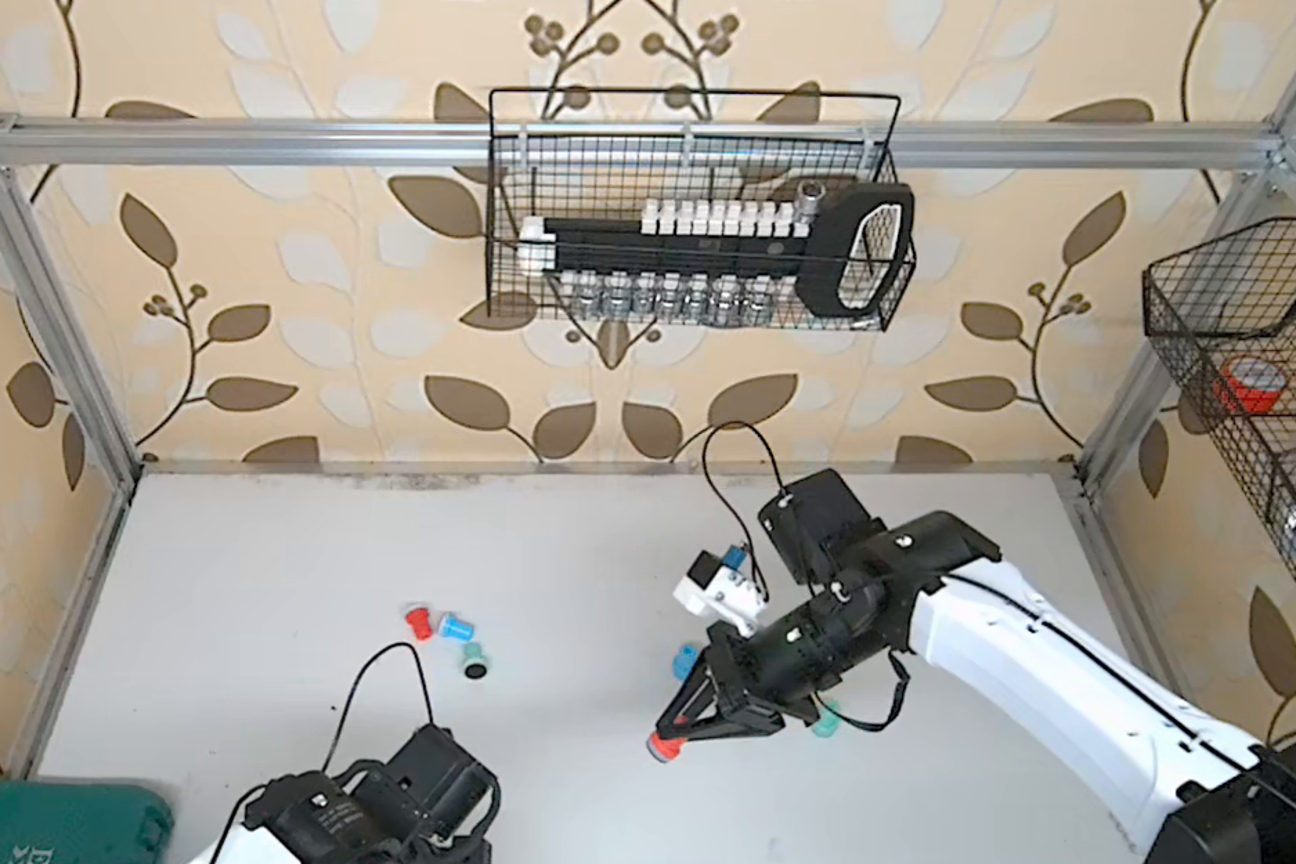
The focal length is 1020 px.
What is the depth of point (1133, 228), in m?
1.010
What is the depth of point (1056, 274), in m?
1.058
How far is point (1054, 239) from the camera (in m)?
1.030
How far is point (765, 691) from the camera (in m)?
0.725
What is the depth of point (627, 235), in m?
0.849
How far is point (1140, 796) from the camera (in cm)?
49.1
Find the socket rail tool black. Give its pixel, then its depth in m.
(840, 246), 0.846 m
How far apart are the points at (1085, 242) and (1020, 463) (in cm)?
31.3
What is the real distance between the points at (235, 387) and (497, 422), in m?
0.302
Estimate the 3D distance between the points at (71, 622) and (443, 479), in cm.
45.1
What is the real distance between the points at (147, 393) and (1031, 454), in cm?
106.0
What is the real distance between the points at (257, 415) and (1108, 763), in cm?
97.7
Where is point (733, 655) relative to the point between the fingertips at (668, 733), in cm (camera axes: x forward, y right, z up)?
-7.6, 3.7, 6.7
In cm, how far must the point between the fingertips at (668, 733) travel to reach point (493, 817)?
18.8
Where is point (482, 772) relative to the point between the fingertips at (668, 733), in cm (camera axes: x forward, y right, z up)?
-14.4, -13.7, -0.2
